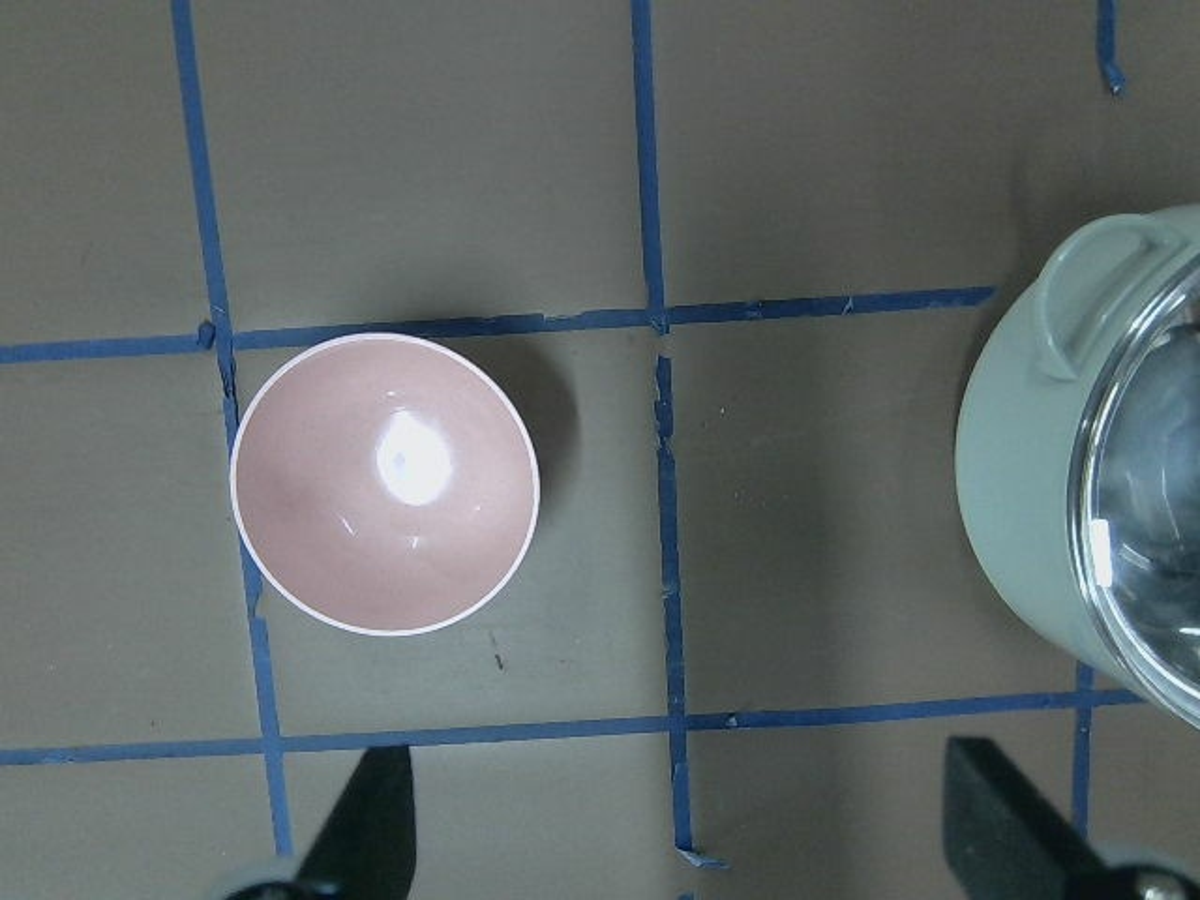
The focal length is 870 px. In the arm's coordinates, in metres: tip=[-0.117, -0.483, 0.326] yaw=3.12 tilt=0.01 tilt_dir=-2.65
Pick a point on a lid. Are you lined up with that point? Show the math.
Lid: at (1135, 477)
Where the gripper would land: (626, 491)
Offset right in the picture ≈ 0.262 m
Offset up in the picture ≈ 0.008 m
Picture right, in the arm's axes = (cos(yaw), sin(yaw)) = (cos(3.12), sin(3.12)) = (-1.000, 0.022)
Picture up, in the arm's axes = (-sin(yaw), cos(yaw)) = (-0.022, -1.000)
Move = offset right × picture right + offset up × picture up = 0.262 × (-1.000, 0.022) + 0.008 × (-0.022, -1.000) = (-0.262, -0.002) m
New position = tip + move = (-0.117, -0.483) + (-0.262, -0.002) = (-0.379, -0.485) m
Length of the move = √((-0.262)² + (-0.002)²) = 0.262 m
Lined up (within 0.02 m)? 0.262 ≥ 0.02, so no
